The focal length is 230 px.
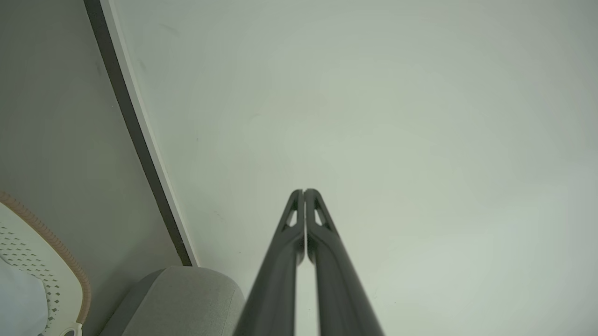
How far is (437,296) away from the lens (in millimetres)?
1021

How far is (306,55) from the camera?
0.549 meters

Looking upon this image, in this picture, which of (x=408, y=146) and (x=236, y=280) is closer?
(x=408, y=146)

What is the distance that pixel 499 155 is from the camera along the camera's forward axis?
66.7 cm

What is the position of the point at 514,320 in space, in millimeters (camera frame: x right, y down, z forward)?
(1123, 746, 1119)

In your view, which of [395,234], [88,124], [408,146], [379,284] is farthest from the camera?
[379,284]

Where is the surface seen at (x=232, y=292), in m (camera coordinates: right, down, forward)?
(-0.193, 0.336, 0.664)

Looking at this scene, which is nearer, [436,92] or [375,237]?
[436,92]

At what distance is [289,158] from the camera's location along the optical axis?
691mm

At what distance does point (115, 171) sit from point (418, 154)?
86.1 centimetres

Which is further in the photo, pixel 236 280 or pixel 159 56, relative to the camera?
pixel 236 280

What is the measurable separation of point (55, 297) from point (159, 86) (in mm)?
508

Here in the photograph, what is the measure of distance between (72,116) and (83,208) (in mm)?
212

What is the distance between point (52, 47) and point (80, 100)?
114 mm

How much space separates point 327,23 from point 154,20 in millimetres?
403

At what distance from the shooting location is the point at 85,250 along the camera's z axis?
20.46 inches

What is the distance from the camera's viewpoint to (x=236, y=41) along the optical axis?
536mm

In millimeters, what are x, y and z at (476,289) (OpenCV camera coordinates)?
(796, 501, 990)

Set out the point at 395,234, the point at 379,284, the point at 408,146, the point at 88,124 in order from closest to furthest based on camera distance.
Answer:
the point at 88,124 → the point at 408,146 → the point at 395,234 → the point at 379,284

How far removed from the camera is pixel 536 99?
0.578 meters

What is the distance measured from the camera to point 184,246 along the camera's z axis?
0.892 m

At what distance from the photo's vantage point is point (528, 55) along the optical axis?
1.725 ft

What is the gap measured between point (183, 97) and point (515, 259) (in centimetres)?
133.8
